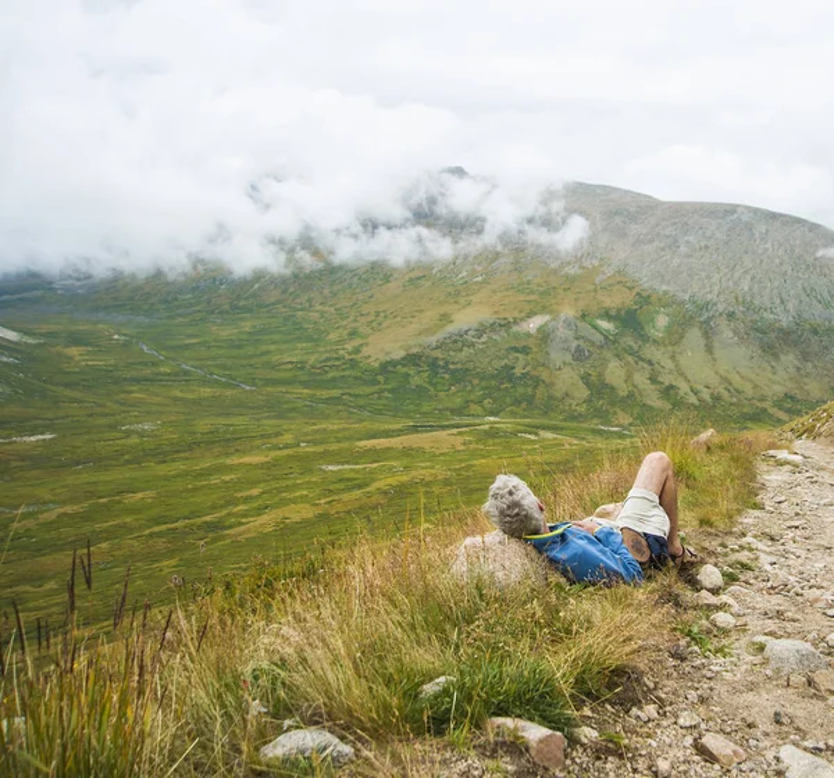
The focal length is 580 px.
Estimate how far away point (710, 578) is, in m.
6.523
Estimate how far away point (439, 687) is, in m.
3.836
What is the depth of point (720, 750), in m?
3.588
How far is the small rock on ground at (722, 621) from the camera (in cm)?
557.8
